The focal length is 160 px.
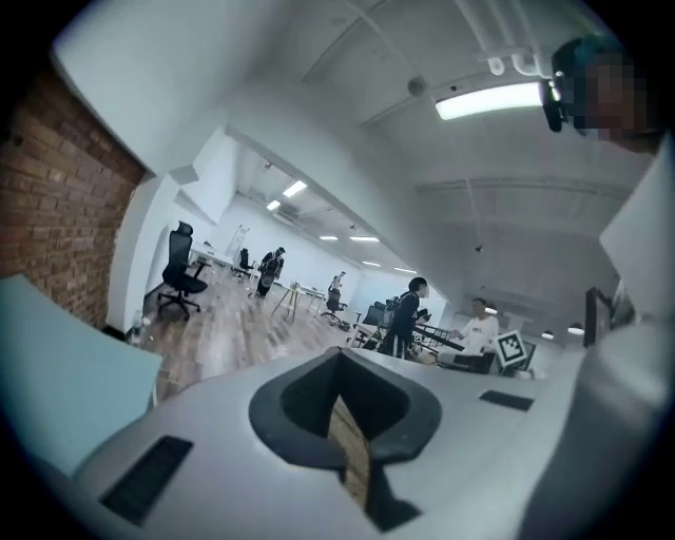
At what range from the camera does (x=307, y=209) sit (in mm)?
5276

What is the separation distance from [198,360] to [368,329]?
2154 millimetres

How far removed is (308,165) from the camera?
4.951 ft

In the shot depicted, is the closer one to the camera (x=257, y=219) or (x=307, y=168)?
(x=307, y=168)

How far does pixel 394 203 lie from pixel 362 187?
0.735m

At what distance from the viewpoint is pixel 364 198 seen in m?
2.028

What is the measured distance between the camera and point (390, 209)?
7.716ft

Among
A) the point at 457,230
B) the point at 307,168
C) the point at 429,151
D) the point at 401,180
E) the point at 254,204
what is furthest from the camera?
the point at 254,204

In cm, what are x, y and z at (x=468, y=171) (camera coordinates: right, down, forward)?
(196.2, -144.6, 171.0)

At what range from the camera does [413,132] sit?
161.8 centimetres

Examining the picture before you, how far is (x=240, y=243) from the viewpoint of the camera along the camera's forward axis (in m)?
5.202

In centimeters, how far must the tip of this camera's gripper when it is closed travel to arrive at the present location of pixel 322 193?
195.6

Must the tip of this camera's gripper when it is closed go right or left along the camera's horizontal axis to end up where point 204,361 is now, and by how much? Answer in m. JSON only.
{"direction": "left", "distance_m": 1.309}

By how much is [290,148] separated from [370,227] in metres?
1.446

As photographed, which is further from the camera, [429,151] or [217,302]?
[217,302]

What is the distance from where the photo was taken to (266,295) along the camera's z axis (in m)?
4.747

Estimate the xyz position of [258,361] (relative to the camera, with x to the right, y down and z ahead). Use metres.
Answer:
(-0.923, 1.111, 1.658)

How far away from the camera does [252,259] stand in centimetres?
547.7

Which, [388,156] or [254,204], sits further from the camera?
[254,204]

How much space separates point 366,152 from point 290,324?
11.433 ft

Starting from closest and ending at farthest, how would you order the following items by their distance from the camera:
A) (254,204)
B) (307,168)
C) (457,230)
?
(307,168) < (457,230) < (254,204)

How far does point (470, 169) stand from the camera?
1.660 metres

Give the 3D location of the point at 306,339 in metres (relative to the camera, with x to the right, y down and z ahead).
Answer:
(-0.564, 1.357, 2.917)

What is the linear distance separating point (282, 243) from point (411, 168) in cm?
489.8

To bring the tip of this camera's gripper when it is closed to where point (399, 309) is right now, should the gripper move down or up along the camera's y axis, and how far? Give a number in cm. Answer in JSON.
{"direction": "down", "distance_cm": 39.1}

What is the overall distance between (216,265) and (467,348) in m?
7.463

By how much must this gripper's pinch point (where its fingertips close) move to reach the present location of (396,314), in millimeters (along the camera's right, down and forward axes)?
(659, 449, 1545)
